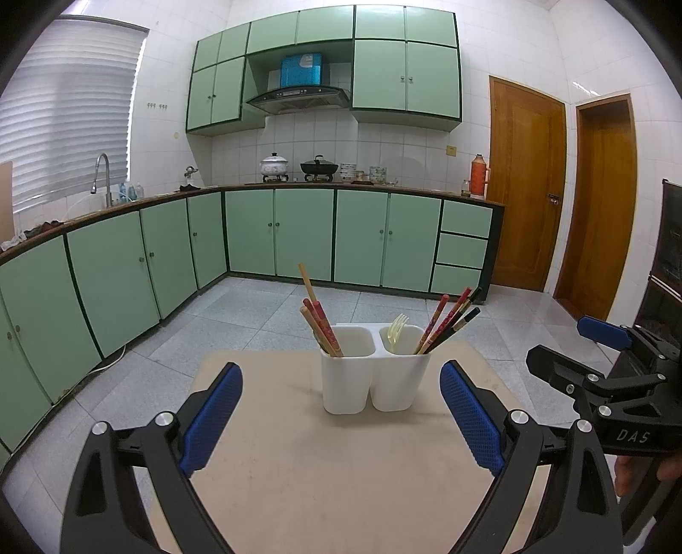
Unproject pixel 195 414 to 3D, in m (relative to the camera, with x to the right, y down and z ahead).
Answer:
(-0.050, 0.043, 0.073)

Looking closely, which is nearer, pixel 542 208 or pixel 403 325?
pixel 403 325

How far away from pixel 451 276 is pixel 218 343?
157.6 centimetres

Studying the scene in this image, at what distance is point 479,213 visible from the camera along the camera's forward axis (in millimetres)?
1532

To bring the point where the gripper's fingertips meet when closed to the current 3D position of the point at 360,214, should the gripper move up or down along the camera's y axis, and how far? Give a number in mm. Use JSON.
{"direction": "up", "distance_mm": 546}

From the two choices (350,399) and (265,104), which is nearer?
(350,399)

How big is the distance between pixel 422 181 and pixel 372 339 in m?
2.036

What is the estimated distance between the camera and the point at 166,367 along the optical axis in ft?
3.441

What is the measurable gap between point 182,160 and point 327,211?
58.35 inches

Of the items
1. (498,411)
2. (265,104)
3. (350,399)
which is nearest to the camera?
(498,411)

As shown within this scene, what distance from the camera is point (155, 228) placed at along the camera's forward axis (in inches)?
47.38

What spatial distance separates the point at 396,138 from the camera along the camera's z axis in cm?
190.1

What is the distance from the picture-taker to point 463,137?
1764mm

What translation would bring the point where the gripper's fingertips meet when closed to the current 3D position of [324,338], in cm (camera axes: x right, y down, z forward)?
(-1.8, 1.6, 14.7)

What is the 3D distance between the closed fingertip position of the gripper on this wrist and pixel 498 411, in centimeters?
8.0

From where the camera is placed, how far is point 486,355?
4.134ft

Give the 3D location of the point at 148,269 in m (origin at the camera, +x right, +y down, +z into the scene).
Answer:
(-1.096, -0.122, 1.195)

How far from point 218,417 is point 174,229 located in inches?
66.42

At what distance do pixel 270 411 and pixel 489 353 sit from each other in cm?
133.0

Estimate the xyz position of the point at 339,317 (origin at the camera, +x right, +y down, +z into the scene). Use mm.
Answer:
(-8, 167, 1602)

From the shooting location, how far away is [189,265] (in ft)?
5.183

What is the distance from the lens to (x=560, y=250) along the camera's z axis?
1868 mm

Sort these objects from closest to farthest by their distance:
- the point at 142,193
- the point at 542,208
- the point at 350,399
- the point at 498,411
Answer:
the point at 498,411, the point at 350,399, the point at 142,193, the point at 542,208

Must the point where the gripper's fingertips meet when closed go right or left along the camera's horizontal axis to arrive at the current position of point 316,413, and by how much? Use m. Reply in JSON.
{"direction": "left", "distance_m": 0.037}

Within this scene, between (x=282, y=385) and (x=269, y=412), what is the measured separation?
6.4 centimetres

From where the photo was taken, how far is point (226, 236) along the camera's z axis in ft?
6.525
